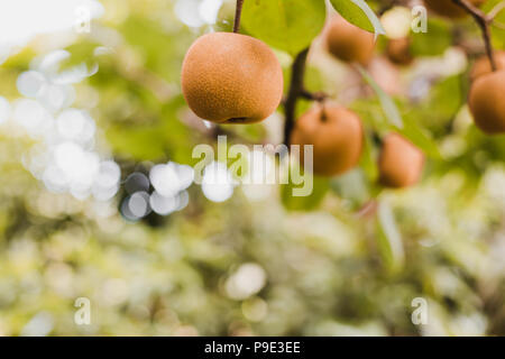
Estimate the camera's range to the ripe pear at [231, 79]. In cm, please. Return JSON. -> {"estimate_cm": 49.5}
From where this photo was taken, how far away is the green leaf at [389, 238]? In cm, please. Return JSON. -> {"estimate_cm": 91.0}
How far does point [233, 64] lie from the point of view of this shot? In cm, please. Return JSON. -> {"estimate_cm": 49.4}
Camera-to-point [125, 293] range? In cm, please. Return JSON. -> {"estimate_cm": 119.6}
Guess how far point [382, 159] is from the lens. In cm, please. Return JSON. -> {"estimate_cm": 83.7}
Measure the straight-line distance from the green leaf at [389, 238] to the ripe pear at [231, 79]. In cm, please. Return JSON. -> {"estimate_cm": 48.8}
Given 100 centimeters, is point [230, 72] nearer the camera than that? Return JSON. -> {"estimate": true}
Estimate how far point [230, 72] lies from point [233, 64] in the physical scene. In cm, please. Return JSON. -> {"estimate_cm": 0.6}
